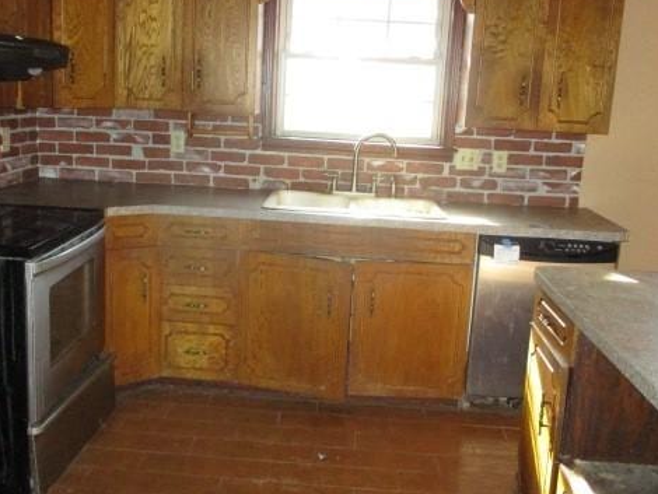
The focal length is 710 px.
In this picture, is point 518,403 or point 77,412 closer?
point 77,412

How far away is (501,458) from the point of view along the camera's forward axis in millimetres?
2902

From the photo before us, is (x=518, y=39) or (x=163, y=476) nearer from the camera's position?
(x=163, y=476)

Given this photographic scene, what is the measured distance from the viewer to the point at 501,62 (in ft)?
10.8

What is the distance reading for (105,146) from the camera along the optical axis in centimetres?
365

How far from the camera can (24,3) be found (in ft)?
9.49

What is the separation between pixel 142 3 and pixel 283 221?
1.26 meters

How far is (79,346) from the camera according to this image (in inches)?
107

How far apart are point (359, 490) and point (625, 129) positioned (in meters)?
2.38

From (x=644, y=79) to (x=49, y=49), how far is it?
2899mm

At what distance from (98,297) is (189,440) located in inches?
27.4

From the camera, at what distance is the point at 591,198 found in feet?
12.5

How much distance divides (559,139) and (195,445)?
7.49 ft

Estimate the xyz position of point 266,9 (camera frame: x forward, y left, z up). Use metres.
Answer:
(3.52, 0.31, 1.19)

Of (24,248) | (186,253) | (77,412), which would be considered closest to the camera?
(24,248)

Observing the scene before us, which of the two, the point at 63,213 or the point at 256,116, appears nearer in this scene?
the point at 63,213

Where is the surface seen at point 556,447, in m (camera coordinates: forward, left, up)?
(1.98, -0.62, -0.55)

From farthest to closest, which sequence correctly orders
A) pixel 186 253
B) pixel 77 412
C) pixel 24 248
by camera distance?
1. pixel 186 253
2. pixel 77 412
3. pixel 24 248

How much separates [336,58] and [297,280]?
3.93ft

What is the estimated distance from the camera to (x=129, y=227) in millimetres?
3080

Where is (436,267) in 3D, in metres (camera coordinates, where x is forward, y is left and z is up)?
(3.12, -0.47, -0.09)

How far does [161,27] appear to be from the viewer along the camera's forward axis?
3317 millimetres

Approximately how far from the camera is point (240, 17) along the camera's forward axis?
3.29 metres
